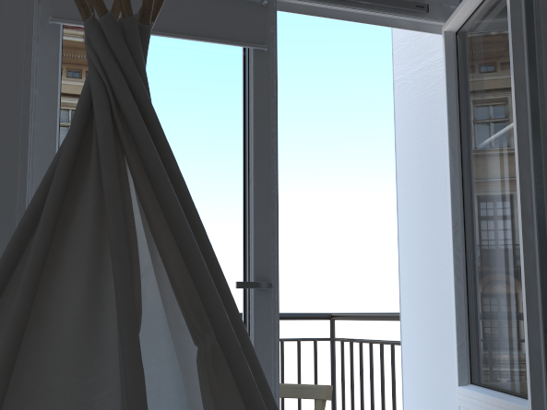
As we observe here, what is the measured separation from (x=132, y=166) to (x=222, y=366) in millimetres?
296

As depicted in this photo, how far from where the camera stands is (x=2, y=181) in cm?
170

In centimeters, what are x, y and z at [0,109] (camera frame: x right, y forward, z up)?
(-58, 171, 20)

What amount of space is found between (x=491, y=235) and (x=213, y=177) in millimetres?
711

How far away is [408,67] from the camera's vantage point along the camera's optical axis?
271 cm

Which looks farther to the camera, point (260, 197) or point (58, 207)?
point (260, 197)

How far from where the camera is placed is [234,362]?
3.41ft

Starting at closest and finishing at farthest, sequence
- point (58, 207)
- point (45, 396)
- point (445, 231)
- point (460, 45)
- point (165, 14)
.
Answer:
point (45, 396), point (58, 207), point (165, 14), point (460, 45), point (445, 231)

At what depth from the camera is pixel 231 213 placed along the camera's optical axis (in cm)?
208

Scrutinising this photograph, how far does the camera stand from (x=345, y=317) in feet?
14.2

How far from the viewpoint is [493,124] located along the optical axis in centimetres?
205

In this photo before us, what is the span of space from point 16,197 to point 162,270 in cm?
64

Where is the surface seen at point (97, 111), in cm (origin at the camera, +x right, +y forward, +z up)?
(-24, 112, 13)

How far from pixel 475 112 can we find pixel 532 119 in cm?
41

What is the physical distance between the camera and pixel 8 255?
111 cm

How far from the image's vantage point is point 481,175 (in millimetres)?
2141

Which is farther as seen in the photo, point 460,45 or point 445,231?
point 445,231

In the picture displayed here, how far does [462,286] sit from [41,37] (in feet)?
4.22

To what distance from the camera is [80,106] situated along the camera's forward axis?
115 centimetres

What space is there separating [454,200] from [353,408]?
7.23ft

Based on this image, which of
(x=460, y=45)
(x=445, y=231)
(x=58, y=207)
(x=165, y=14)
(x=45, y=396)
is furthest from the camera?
(x=445, y=231)

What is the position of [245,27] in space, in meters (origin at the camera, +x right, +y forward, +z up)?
(-0.07, 2.13, 0.47)
